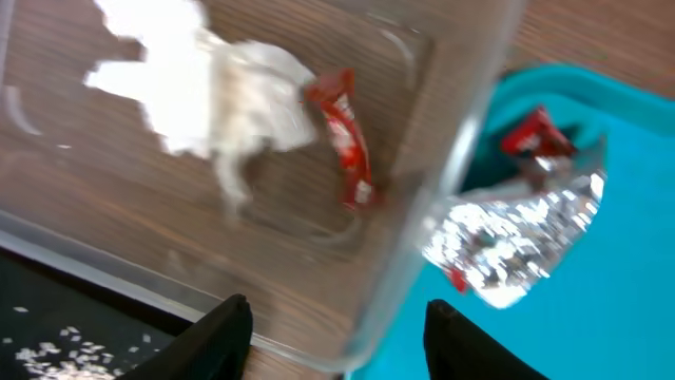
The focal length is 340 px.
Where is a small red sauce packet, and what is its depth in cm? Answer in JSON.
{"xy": [329, 91], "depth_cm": 22.1}
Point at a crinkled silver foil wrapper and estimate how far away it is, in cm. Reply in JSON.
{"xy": [507, 232], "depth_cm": 19.0}
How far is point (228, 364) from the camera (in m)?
0.079
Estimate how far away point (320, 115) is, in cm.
22.7
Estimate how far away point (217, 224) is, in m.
0.248
